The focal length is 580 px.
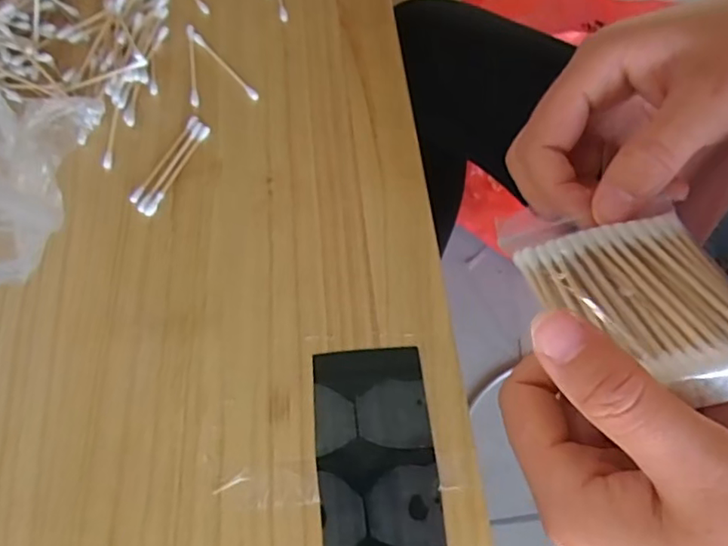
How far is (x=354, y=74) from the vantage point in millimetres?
412

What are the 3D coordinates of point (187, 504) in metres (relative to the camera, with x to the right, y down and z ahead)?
(-0.088, 0.116, 0.290)

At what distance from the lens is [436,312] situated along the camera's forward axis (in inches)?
13.36

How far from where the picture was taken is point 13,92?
0.38 m

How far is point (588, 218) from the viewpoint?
21.7cm

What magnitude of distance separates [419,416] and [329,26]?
0.974ft

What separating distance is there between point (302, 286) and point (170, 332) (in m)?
0.08

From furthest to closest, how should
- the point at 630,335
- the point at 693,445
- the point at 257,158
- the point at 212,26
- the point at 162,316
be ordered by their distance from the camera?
the point at 212,26
the point at 257,158
the point at 162,316
the point at 630,335
the point at 693,445

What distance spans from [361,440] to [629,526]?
172 millimetres

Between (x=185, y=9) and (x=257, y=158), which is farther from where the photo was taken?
(x=185, y=9)

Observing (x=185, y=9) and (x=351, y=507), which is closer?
(x=351, y=507)

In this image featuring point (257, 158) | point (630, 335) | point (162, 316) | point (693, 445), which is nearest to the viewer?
point (693, 445)

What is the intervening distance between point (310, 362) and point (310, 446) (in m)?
0.05

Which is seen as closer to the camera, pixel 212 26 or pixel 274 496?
pixel 274 496

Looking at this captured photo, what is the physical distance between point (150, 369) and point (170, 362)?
1.1 cm

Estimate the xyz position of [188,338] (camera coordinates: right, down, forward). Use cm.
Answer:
(-9.8, 3.7, 32.5)

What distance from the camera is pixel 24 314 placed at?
0.33 metres

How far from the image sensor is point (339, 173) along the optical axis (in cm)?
37.8

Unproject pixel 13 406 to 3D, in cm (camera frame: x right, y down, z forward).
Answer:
(-18.7, 7.1, 30.9)

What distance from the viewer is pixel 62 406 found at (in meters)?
0.31

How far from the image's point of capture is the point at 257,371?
0.32 metres

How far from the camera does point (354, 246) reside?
35.5 cm
